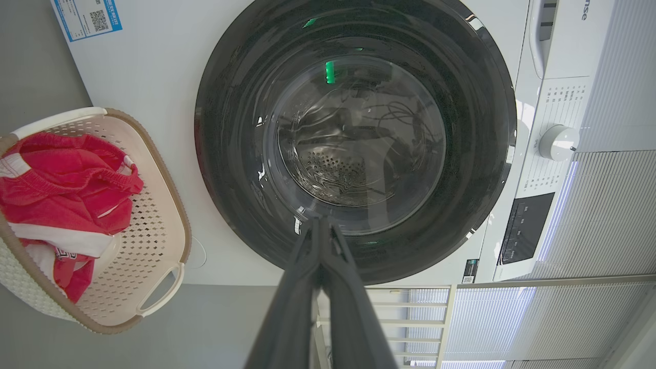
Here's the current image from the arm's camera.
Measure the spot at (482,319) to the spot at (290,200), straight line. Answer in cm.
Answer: 187.8
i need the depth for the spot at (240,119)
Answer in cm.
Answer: 36.2
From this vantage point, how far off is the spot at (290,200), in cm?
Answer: 46.4
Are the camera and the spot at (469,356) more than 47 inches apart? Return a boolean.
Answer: True
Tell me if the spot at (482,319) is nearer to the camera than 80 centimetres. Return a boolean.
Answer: False
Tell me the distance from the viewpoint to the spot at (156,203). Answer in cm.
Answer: 44.3
